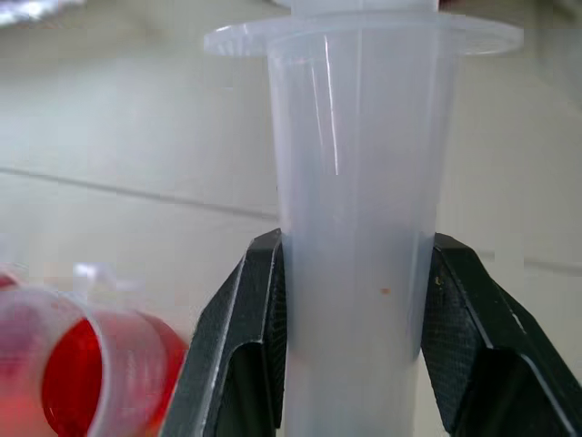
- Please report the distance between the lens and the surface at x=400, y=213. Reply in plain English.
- About 6.9 cm.
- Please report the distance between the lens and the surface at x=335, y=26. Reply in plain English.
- About 6.1 cm.
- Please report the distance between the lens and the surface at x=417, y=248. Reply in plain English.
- About 7.2 cm.
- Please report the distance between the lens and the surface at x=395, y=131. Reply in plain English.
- About 6.6 cm.
